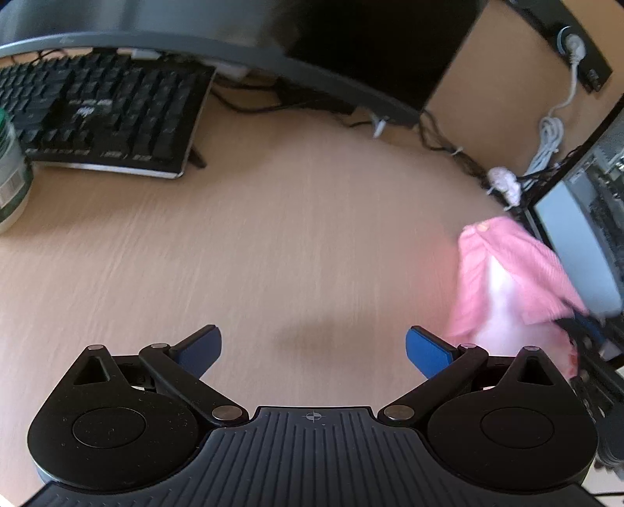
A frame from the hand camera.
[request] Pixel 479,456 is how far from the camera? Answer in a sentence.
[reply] Pixel 479,456 appears at a camera distance of 1.7 inches.
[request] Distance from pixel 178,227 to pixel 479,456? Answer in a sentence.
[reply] Pixel 479,456 and pixel 178,227 are 8.1 inches apart.
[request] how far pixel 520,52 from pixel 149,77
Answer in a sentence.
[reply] The Euclidean distance from pixel 520,52 to pixel 149,77 measures 19.2 inches.
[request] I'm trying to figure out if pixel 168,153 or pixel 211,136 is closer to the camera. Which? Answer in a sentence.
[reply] Of pixel 168,153 and pixel 211,136, the one in front from the camera's view is pixel 168,153.
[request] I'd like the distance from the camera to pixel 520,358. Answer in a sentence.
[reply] The camera is separated from pixel 520,358 by 2.9 inches.
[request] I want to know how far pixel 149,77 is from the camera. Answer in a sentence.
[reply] Relative to the camera, pixel 149,77 sits at a depth of 7.6 inches.
